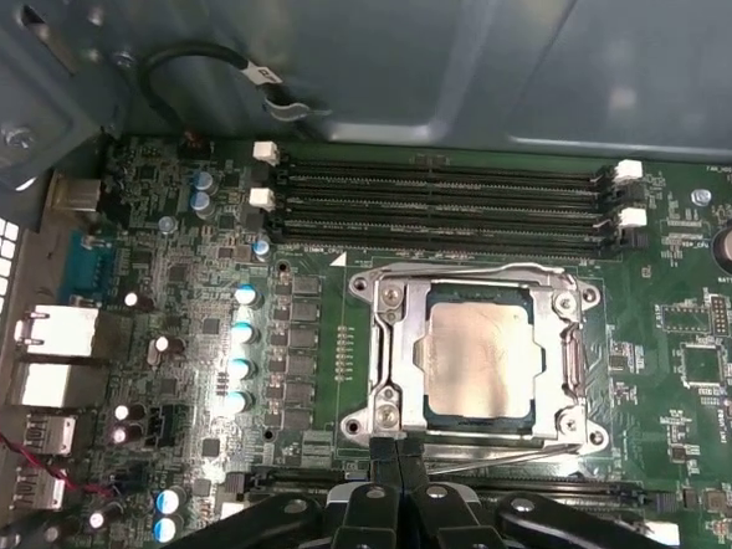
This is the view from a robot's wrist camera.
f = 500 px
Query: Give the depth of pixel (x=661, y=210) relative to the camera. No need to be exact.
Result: ~8 inches
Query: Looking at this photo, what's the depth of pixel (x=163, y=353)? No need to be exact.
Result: ~7 inches
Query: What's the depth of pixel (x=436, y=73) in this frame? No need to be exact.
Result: ~7 inches
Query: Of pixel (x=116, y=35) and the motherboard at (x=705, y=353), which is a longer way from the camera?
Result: the motherboard at (x=705, y=353)
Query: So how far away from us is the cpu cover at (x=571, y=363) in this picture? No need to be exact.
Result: ~7 inches
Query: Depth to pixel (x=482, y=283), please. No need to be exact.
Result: ~8 inches
